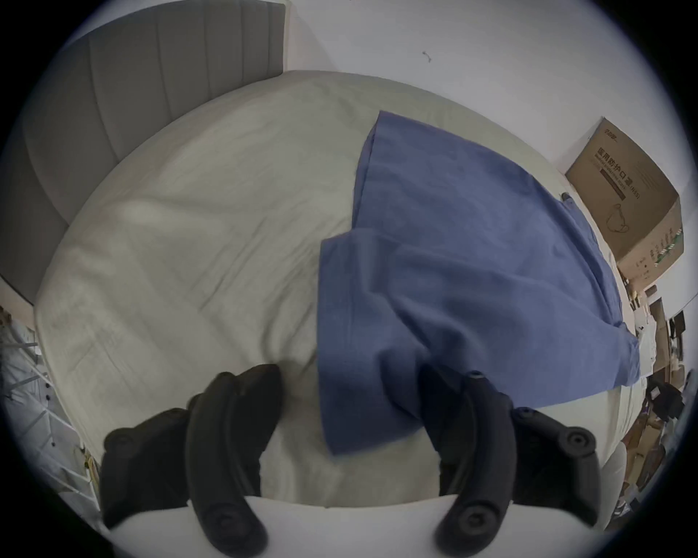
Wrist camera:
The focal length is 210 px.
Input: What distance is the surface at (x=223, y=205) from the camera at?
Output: It's 140 mm away.
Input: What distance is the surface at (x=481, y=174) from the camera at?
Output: It's 245 mm away.
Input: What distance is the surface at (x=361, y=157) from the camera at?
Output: It's 191 mm away.
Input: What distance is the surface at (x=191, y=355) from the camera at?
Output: It's 86 mm away.
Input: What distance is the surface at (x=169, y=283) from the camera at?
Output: It's 103 mm away.
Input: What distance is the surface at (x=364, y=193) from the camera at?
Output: It's 164 mm away.
